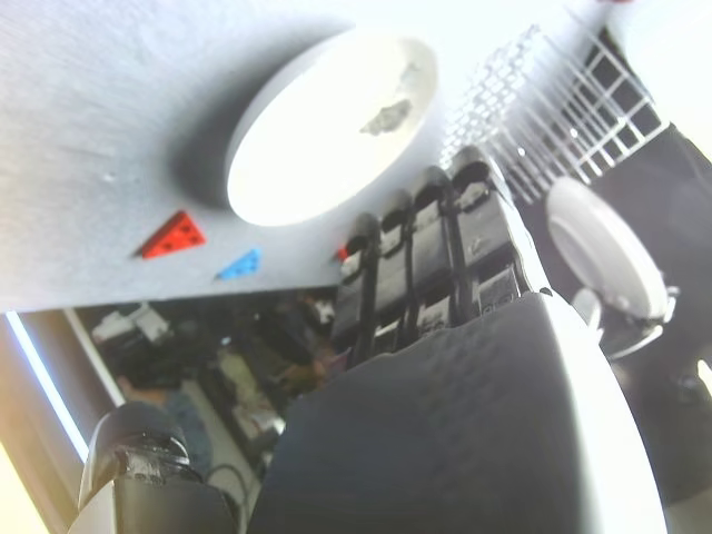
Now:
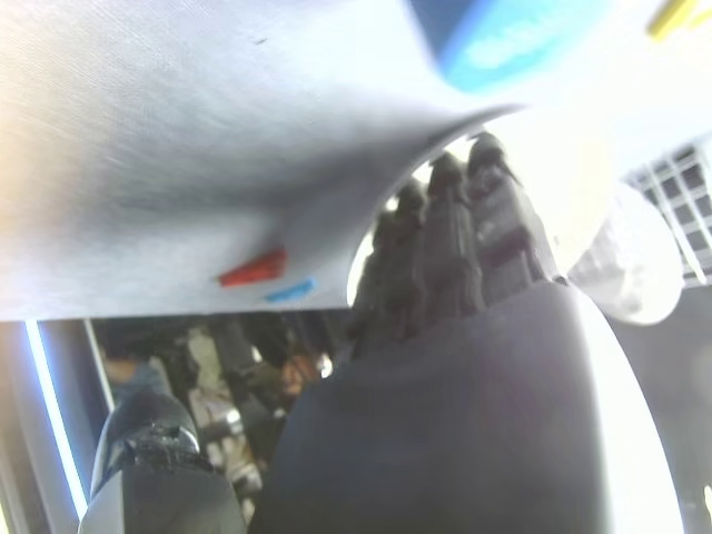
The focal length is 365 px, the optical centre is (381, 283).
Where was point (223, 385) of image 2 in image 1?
[261, 396]
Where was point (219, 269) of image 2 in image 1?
[133, 241]
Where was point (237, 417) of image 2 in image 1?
[282, 422]
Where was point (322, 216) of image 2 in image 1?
[194, 163]
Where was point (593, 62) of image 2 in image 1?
out of view
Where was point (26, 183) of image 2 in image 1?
out of view
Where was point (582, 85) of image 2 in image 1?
out of view
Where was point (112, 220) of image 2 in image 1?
out of view
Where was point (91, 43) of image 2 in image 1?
out of view
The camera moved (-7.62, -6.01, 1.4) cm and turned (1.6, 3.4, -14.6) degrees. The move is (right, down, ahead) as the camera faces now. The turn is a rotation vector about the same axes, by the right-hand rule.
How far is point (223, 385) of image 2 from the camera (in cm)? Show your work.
Match in image 1: (261, 396)
Lens distortion: small
With the camera's turn undone = (261, 396) rotated by (-1.6, -3.4, 14.6) degrees = (209, 372)
Parallax in x = 209 - 223 = -14 px
Pixels from centre = 209 - 381 = -172 px
Depth = (focal length * move right - pixels from centre * move ahead) / parallax = (365 * (-7.62) - (-172) * 1.4) / (-14) = (-2781.3 - (-240.8)) / (-14) = -2540.5 / (-14) = 181.5 cm
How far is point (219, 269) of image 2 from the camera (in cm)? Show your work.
Match in image 1: (133, 241)
Lens distortion: small
With the camera's turn undone = (133, 241) rotated by (-1.6, -3.4, 14.6) degrees = (120, 183)
Parallax in x = 120 - 219 = -99 px
Pixels from centre = 120 - 381 = -261 px
Depth = (focal length * move right - pixels from centre * move ahead) / parallax = (365 * (-7.62) - (-261) * 1.4) / (-99) = (-2781.3 - (-365.4)) / (-99) = -2415.9 / (-99) = 24.4 cm
